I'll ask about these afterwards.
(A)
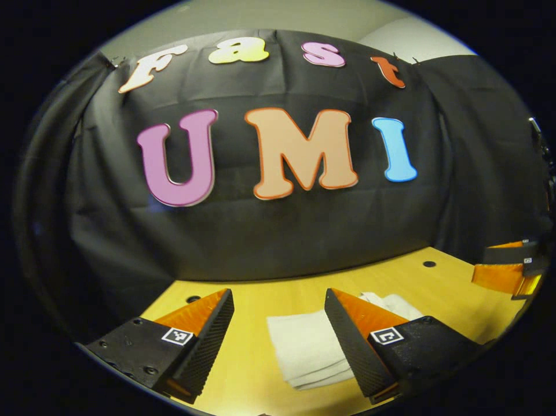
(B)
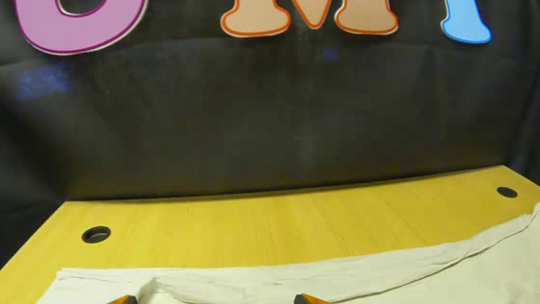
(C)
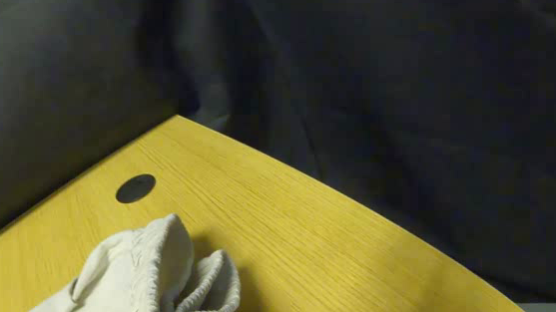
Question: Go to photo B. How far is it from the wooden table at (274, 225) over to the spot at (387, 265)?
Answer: 20.5 cm.

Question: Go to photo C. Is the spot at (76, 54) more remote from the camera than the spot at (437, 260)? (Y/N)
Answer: Y.

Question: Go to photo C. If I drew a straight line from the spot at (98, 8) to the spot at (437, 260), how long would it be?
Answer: 50.5 cm.

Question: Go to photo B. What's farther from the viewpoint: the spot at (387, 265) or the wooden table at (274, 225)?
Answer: The wooden table at (274, 225).

